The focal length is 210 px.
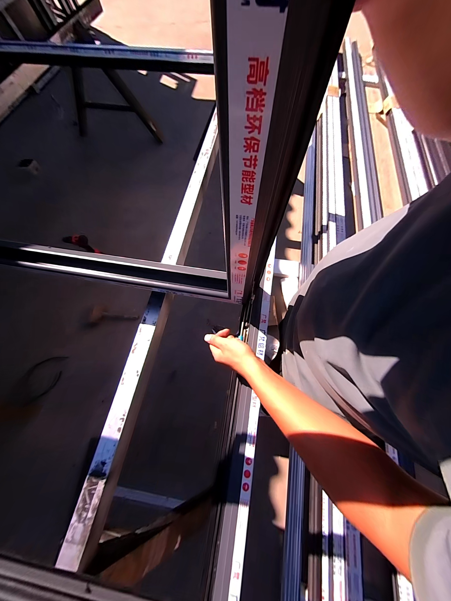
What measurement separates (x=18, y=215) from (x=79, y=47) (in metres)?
1.292

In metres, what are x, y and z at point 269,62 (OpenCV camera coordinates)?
(0.021, -0.115, 0.101)

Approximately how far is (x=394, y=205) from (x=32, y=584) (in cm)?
277.9

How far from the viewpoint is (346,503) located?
250 mm

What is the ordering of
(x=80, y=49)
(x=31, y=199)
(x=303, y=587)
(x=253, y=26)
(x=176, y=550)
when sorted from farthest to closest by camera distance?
(x=31, y=199) → (x=80, y=49) → (x=303, y=587) → (x=176, y=550) → (x=253, y=26)

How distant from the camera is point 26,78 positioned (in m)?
1.344

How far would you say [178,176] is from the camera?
2.234 metres

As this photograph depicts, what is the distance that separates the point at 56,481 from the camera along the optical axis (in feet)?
3.487

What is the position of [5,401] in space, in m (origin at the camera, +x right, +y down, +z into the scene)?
(-1.207, 0.556, 1.149)

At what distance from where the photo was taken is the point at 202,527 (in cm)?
66.9

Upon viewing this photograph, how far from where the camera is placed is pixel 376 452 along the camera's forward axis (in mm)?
283

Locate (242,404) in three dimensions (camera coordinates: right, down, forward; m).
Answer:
(0.037, 0.231, 0.465)

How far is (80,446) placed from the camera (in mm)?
1177

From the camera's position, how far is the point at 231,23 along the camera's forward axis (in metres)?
0.091

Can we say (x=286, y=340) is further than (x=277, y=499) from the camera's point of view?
No

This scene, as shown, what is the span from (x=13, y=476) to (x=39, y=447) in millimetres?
135

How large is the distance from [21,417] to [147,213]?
188.7cm

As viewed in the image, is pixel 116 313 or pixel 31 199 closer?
pixel 116 313

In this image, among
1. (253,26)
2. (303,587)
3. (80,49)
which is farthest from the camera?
(80,49)

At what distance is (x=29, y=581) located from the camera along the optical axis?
14.99 inches

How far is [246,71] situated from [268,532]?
5.075 feet

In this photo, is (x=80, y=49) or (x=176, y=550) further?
(x=80, y=49)

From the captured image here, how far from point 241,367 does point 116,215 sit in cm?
227.4
